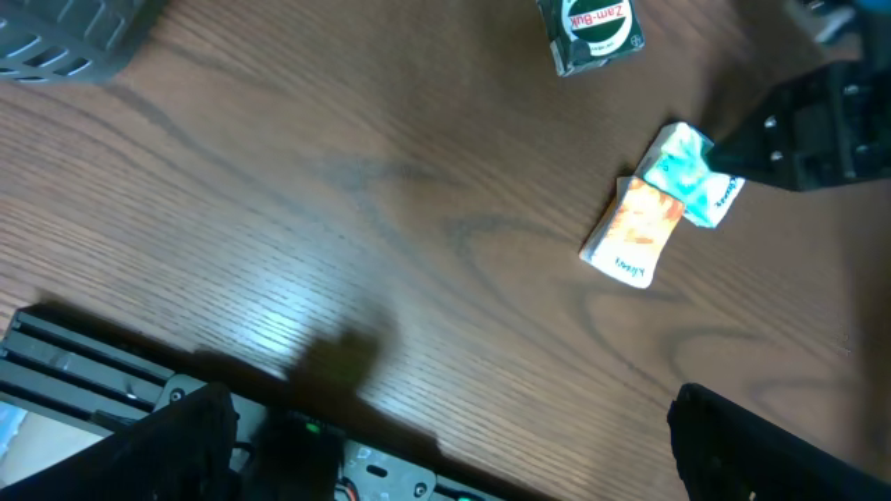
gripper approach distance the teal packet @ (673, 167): 26.5 cm
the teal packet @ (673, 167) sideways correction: right 17.1 cm
